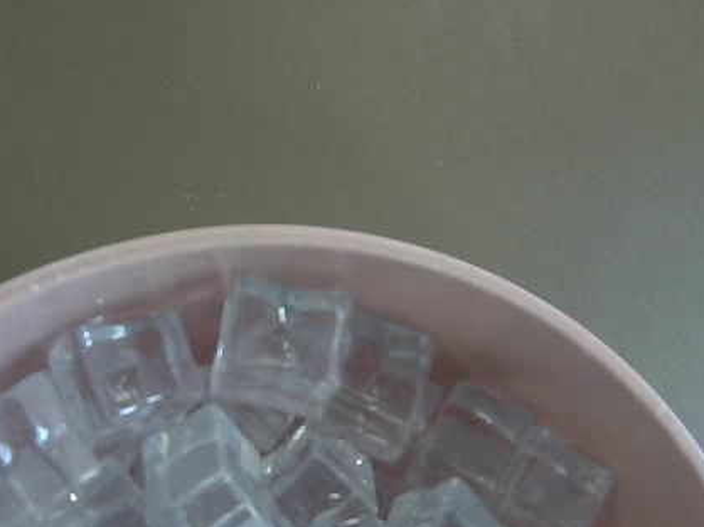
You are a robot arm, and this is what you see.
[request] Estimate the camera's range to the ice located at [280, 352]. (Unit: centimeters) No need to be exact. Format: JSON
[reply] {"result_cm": 16}
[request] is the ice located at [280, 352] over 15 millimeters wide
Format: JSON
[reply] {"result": true}
